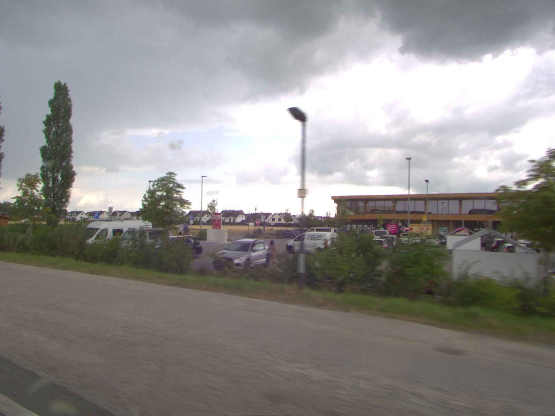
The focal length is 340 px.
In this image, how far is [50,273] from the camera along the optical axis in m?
10.4

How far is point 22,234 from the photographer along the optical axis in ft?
66.7

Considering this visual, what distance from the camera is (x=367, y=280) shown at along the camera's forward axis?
11.0 meters

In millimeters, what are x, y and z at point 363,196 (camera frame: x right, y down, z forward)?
(17561, -2269, 70779)

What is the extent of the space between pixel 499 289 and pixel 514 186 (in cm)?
389

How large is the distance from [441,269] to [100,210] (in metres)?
30.9

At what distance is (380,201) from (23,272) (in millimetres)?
68160

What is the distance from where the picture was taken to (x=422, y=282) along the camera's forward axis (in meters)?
9.17

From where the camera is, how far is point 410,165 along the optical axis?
100ft

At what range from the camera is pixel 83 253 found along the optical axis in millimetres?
18368

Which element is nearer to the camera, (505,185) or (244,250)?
(505,185)

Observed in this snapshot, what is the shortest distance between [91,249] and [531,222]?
1789 centimetres

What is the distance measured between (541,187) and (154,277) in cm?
1114

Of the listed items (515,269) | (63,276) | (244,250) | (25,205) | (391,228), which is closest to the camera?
(63,276)

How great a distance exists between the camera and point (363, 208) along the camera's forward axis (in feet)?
240

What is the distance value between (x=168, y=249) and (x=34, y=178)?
15561mm

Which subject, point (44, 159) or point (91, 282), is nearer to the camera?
point (91, 282)

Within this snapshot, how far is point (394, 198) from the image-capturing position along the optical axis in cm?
6813

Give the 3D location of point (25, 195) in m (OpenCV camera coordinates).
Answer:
(-17.54, -0.88, 22.74)

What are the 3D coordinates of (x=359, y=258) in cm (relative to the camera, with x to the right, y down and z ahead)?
(251, 150, 1059)

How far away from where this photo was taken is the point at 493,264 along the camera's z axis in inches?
481

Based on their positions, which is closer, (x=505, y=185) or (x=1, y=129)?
(x=505, y=185)

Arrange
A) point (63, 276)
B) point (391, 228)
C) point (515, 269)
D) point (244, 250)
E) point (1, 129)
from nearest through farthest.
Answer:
1. point (63, 276)
2. point (515, 269)
3. point (244, 250)
4. point (1, 129)
5. point (391, 228)
